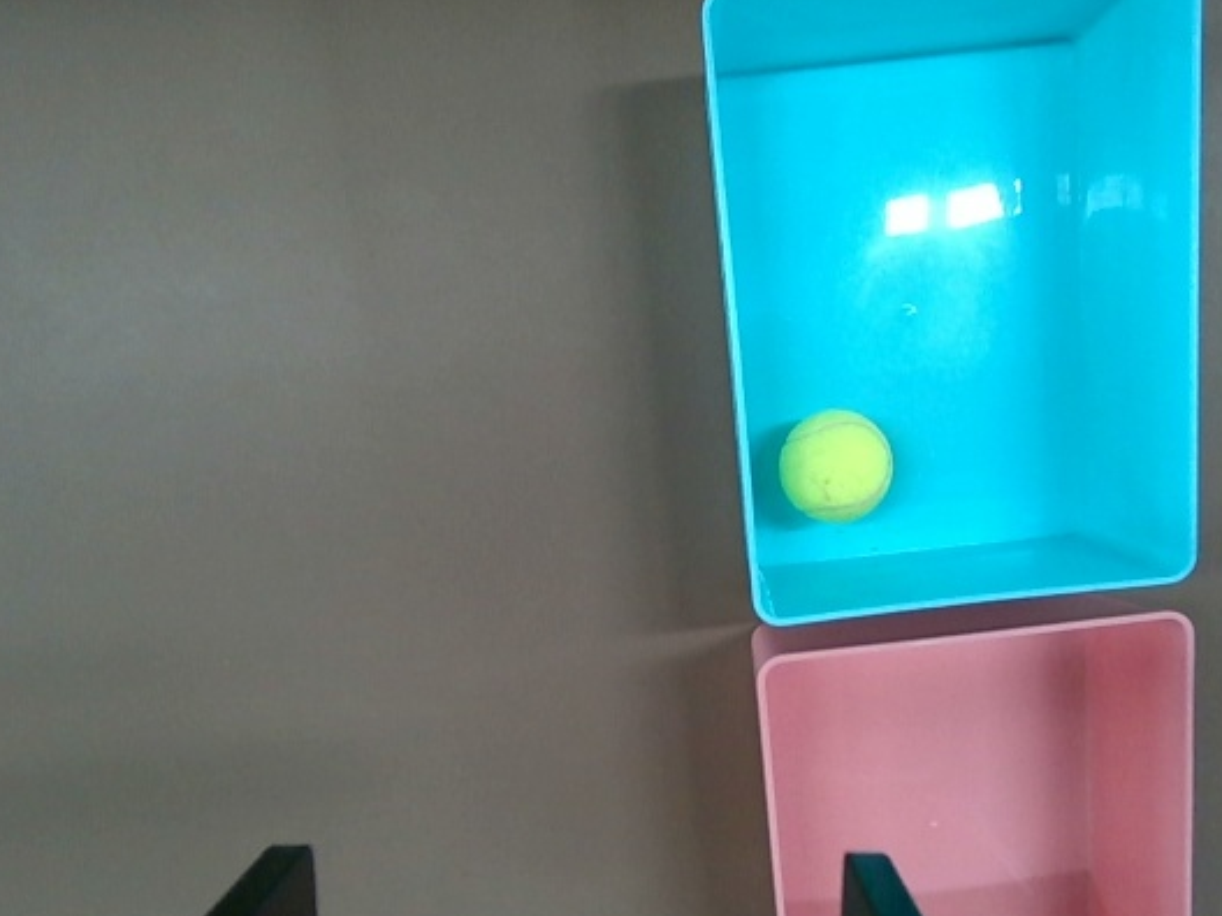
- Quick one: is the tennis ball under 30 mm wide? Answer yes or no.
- no
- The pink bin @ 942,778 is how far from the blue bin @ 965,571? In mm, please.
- 166 mm
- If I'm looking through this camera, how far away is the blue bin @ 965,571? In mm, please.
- 509 mm
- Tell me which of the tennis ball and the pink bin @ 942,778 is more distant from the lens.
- the pink bin
